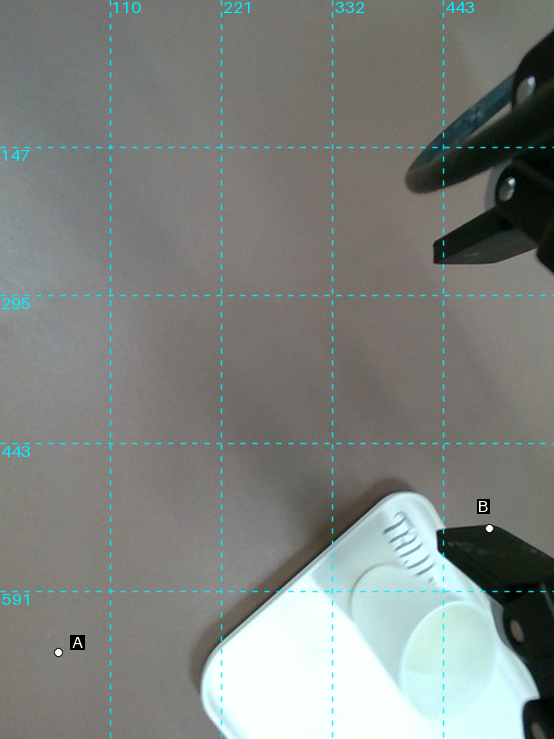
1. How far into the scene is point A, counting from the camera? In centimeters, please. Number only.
27.9
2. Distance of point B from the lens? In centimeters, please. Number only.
14.9
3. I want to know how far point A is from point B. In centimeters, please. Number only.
27.8
